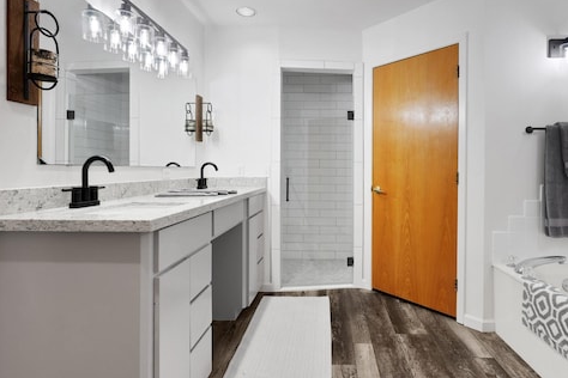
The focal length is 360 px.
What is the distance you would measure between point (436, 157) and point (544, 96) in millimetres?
801

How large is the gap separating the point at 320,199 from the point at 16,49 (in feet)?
10.4

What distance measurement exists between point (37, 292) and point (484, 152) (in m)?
2.42

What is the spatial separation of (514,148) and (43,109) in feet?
8.52

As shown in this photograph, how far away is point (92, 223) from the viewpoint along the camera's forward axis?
1.22 meters

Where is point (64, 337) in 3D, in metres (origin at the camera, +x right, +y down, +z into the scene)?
(-0.70, 0.48, 1.26)

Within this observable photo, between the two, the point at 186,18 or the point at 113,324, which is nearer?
the point at 113,324

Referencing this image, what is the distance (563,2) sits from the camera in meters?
2.19

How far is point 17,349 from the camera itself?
130 centimetres

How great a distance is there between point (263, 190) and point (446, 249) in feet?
5.04

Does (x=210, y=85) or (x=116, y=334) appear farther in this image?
(x=210, y=85)

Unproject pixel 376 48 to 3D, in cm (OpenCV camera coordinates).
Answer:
(82, -123, 304)

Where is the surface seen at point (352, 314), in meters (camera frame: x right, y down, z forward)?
(0.52, 0.92, 2.66)

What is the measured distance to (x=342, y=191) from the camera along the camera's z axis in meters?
4.16

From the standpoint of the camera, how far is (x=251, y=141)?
10.7 feet

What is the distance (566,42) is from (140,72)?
8.93ft

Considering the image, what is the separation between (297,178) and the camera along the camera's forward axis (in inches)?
165

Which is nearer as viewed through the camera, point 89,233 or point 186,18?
point 89,233

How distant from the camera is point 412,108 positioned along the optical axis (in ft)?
9.02

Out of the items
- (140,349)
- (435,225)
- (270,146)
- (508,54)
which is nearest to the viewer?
(140,349)

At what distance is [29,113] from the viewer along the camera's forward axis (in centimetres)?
150

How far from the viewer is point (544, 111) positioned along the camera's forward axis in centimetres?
223

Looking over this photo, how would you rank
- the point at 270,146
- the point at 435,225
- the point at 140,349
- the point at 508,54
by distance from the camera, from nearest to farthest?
the point at 140,349 < the point at 508,54 < the point at 435,225 < the point at 270,146
